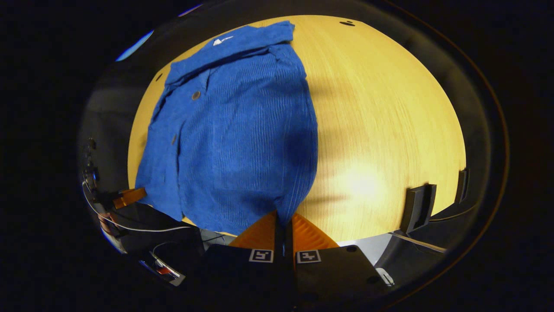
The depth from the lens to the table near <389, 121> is 138 mm.
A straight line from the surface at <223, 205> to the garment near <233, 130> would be 118 mm long.
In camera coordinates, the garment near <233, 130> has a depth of 179 mm.
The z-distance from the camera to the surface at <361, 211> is 140 mm.
